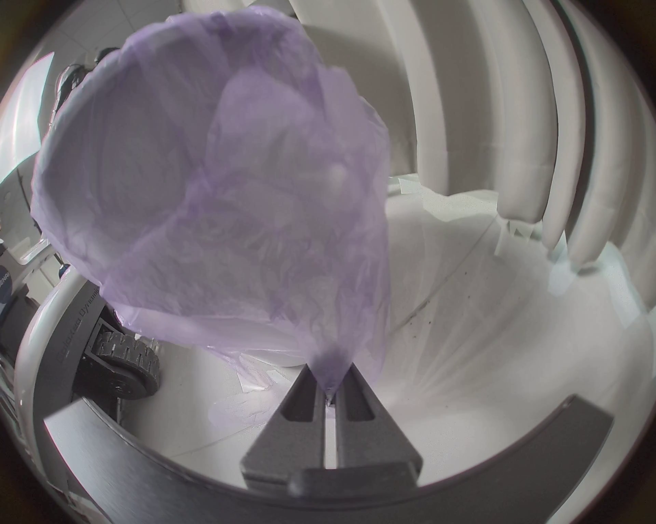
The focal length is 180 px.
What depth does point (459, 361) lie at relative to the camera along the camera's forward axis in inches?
4.92

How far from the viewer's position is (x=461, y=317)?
15.2 cm

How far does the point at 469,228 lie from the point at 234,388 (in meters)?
0.402

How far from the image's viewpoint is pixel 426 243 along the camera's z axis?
0.241m

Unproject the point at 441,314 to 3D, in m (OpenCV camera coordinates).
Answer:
(0.121, 0.055, 0.164)

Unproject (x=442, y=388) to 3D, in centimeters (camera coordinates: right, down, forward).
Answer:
(10.0, 10.9, 11.6)

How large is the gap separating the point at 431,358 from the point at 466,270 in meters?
0.121

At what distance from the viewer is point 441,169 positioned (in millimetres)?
230

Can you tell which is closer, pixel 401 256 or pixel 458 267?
pixel 458 267

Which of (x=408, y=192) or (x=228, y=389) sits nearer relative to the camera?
(x=228, y=389)

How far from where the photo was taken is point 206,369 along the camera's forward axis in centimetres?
20.8

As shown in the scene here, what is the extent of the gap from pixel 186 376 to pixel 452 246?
45.9 centimetres

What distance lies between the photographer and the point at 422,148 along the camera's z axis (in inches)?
9.66

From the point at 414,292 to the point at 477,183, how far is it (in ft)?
0.774

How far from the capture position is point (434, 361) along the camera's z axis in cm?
13.5

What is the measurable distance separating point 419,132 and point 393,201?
14.8 cm

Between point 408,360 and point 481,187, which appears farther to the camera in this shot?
point 481,187

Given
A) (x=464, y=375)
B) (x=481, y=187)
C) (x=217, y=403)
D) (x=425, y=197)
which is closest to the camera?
(x=464, y=375)

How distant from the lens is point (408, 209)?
31.3 cm

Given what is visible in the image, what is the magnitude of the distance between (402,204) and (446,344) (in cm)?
28.0

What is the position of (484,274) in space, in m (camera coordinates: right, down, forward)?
(0.192, 0.014, 0.171)

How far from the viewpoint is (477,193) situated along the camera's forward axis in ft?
0.819

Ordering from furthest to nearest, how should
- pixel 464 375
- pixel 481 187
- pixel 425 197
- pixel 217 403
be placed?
pixel 425 197
pixel 481 187
pixel 217 403
pixel 464 375
